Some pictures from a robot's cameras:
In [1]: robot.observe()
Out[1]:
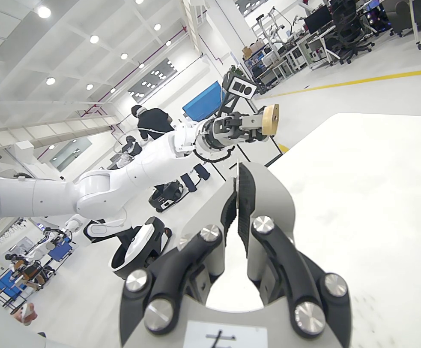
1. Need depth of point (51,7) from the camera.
approximately 3.2 metres
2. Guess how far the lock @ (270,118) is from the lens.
approximately 0.3 metres
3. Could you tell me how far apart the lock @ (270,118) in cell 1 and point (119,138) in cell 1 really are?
approximately 7.5 metres
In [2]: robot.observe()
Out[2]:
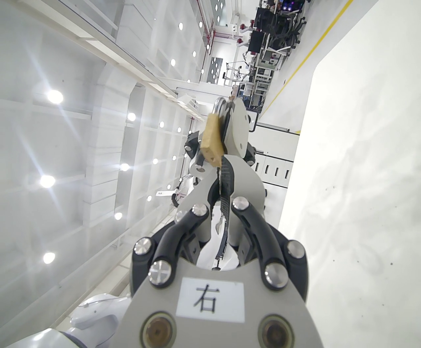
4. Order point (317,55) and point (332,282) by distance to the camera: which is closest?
point (332,282)
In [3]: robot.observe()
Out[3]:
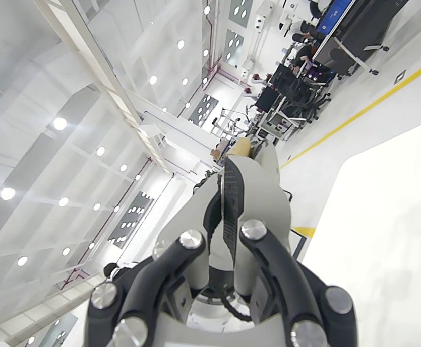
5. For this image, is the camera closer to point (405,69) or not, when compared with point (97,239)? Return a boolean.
true
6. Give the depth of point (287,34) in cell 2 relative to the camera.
approximately 3.3 metres
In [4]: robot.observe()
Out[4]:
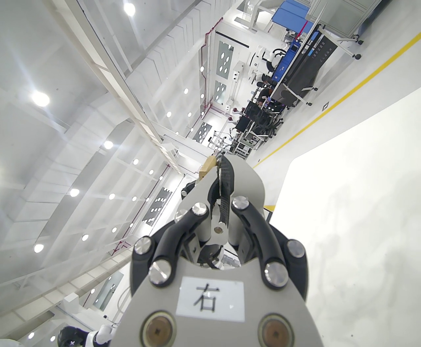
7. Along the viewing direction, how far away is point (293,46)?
approximately 2.4 metres
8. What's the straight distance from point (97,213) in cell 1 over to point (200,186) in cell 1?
approximately 3.0 metres
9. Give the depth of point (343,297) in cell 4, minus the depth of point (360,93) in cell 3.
-2.6 metres
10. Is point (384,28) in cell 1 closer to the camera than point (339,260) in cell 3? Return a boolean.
false
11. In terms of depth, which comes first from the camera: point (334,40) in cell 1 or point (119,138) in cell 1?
point (334,40) in cell 1
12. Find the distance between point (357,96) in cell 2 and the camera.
approximately 0.3 metres
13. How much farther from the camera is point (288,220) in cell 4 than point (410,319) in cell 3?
0.2 metres
